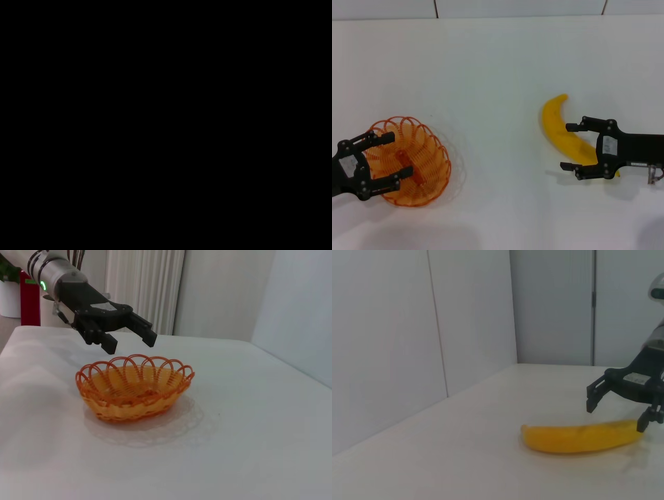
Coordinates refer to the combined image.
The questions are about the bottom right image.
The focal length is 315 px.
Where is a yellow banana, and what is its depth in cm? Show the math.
Pixel: (580, 438)
Endpoints: (523, 440), (642, 435)
Apparent size = √((642 - 523)² + (440 - 435)²) = 119 px
True size ≈ 17.1 cm
Depth = focal length · true size / apparent size = 315 · 17.1 / 119 = 45.3 cm
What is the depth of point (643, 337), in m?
0.815
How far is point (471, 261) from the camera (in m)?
0.774
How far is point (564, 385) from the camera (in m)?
0.747
